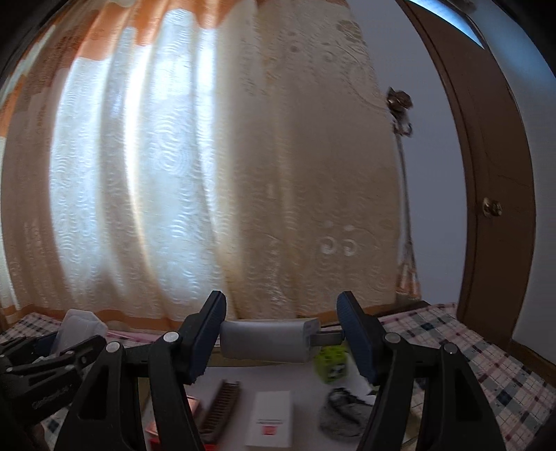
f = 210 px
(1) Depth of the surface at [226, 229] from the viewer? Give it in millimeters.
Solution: approx. 334mm
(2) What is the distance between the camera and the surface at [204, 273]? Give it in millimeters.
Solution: approx. 327mm
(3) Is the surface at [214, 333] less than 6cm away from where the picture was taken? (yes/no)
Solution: no
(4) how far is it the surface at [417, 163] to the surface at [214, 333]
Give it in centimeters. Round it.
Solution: approx. 52cm
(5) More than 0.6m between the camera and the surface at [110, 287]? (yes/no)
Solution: no
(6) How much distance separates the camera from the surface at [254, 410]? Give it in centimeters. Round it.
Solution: approx. 16cm
